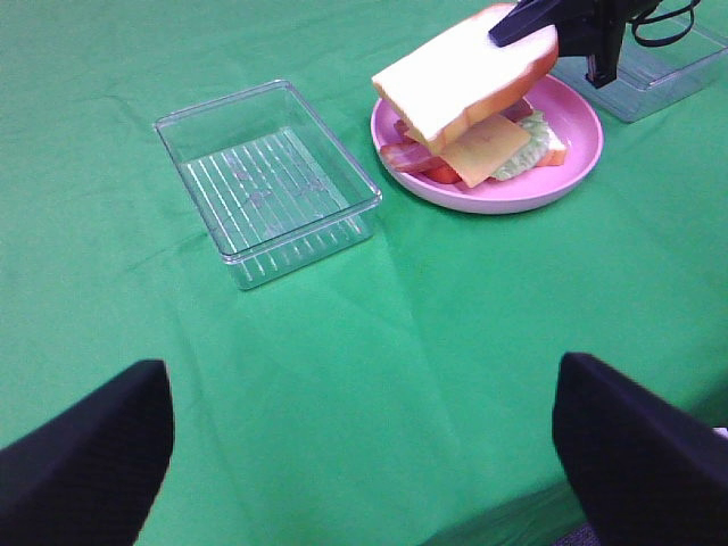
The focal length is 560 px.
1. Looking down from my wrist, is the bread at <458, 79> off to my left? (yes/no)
no
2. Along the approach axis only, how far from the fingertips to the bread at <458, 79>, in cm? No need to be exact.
36
